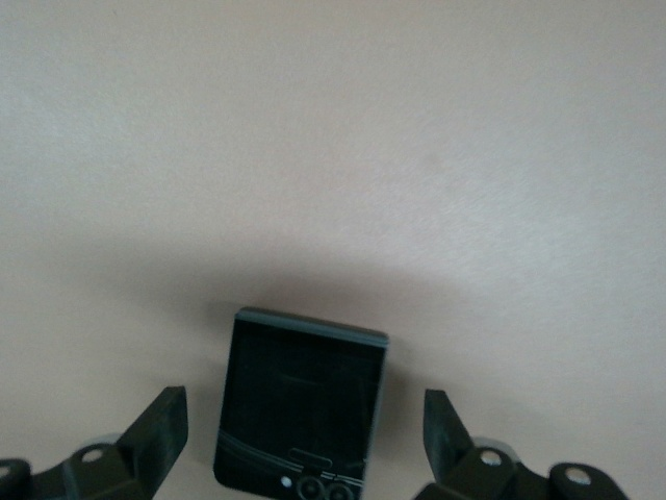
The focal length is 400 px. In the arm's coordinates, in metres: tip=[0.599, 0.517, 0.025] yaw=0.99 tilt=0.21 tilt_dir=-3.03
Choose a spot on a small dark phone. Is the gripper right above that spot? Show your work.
Small dark phone: pixel (304, 375)
Going straight down, the gripper lands at: (314, 388)
Gap right in the picture ≈ -0.004 m
Gap up in the picture ≈ 0.006 m
Picture right, in the arm's axes = (cos(yaw), sin(yaw)) = (cos(0.99), sin(0.99)) = (0.549, 0.836)
Picture up, in the arm's axes = (-sin(yaw), cos(yaw)) = (-0.836, 0.549)
Move = gap right × picture right + gap up × picture up = -0.004 × (0.549, 0.836) + 0.006 × (-0.836, 0.549) = (-0.007, 0.000) m
New position = tip + move = (0.599, 0.517) + (-0.007, 0.000) = (0.592, 0.517) m
Length of the move = √((-0.007)² + 0.000²) = 0.007 m
Lined up (within 0.02 m)? 0.007 < 0.02, so yes
